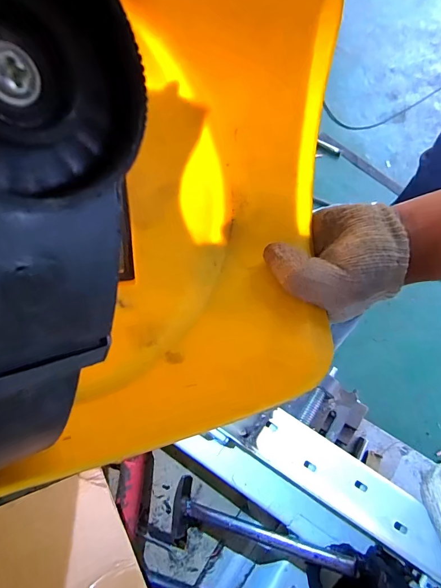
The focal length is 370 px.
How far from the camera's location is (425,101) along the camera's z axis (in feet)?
6.287

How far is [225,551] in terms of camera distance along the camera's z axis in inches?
23.80

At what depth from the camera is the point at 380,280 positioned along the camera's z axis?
0.265 metres

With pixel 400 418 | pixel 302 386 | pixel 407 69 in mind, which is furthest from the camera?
pixel 407 69

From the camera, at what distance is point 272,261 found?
0.275m

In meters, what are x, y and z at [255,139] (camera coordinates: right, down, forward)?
(0.027, -0.113, 0.282)

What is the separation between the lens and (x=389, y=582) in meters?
0.455

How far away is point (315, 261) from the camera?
264 millimetres

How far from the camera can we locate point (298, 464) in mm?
534

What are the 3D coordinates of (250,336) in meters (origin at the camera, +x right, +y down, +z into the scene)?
(0.021, 0.031, 0.243)

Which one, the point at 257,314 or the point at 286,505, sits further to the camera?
the point at 286,505

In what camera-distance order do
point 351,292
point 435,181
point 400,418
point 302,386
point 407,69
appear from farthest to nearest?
point 407,69
point 400,418
point 435,181
point 351,292
point 302,386

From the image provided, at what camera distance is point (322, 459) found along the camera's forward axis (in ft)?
1.798

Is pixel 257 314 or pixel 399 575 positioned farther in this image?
pixel 399 575

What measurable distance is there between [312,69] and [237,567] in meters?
0.693

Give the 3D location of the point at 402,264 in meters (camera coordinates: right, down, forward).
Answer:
(0.137, -0.020, 0.272)

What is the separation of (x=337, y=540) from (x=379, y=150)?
1.807 m

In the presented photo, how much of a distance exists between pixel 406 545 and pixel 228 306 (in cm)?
48.9

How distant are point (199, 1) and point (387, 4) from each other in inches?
101.01

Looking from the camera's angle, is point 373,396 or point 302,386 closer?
point 302,386

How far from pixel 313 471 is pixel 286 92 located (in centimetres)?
49.4

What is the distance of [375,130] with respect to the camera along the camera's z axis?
1889 mm

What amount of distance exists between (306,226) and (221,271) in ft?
0.271
